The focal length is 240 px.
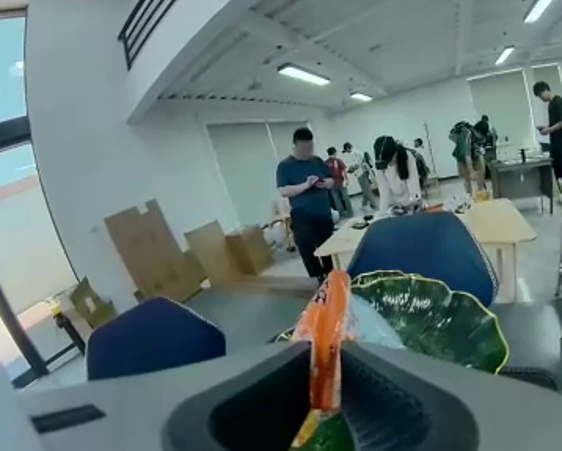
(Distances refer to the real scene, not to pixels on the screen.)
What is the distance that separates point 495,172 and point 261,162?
162.84 inches

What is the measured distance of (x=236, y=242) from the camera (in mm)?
3764

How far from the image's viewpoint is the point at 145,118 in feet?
10.069

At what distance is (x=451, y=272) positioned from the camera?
531mm

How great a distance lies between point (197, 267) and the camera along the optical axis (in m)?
3.382

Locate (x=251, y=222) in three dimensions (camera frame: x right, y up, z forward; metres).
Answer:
(-0.543, 0.059, 4.455)

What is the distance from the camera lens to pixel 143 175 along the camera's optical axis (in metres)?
3.047

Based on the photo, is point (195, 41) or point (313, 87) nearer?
point (195, 41)

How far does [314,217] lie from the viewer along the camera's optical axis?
2312mm

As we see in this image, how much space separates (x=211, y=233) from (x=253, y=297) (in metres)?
1.477

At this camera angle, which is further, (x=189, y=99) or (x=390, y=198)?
(x=189, y=99)

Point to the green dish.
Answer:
[441, 322]

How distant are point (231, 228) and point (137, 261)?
1693mm

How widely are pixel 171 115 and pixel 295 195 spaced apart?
99.42 inches

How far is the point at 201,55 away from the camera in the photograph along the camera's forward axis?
7.964 feet

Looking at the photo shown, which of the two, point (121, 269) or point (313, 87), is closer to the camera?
point (121, 269)

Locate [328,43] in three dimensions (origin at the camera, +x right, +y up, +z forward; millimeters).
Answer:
(577, 2560, 2813)

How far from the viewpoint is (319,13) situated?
80.37 inches

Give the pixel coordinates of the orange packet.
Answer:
(325, 338)
